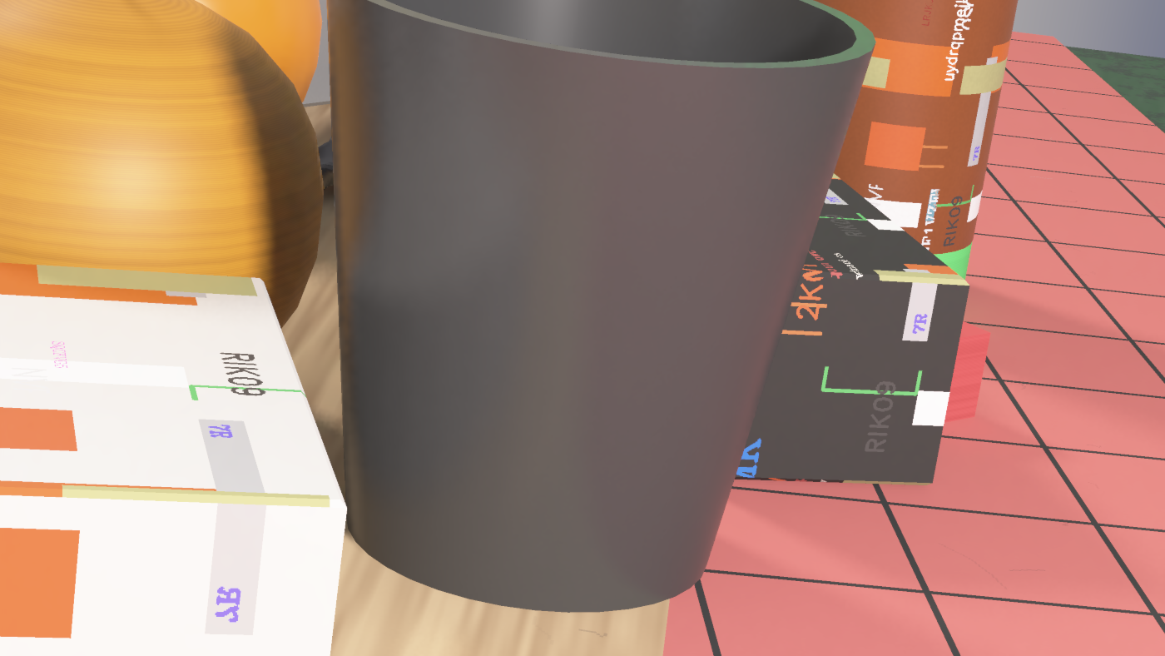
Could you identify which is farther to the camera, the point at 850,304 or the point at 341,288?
the point at 850,304

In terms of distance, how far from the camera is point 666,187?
14.80 inches

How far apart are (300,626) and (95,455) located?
0.03 m

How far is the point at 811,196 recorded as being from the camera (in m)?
0.40

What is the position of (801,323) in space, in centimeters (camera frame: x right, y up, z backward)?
(3.9, 0.1, -46.4)

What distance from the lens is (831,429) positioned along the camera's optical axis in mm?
472

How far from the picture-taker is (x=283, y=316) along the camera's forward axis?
0.45m

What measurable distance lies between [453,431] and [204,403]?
0.05 meters

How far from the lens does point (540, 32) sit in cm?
44.5

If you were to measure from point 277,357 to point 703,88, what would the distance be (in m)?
0.07

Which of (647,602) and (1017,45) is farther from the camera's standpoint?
(1017,45)

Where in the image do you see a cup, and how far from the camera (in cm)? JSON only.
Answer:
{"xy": [569, 275], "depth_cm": 38.0}

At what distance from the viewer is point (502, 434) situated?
0.39m

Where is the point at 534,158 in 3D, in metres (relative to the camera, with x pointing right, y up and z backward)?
(-0.007, 0.024, -0.373)

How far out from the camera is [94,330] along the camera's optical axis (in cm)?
38.5

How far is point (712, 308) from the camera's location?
1.279ft

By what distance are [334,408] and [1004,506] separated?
0.404ft

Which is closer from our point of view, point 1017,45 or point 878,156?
point 878,156
